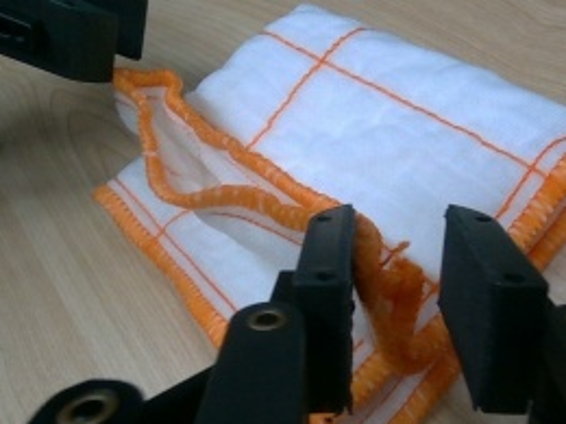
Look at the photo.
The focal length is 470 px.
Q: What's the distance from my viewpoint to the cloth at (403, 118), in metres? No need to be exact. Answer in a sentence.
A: Its depth is about 0.15 meters.
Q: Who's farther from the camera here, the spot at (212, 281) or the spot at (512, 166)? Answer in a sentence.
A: That would be the spot at (212, 281).
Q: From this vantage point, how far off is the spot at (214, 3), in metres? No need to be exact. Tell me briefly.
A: Close to 0.29 meters.
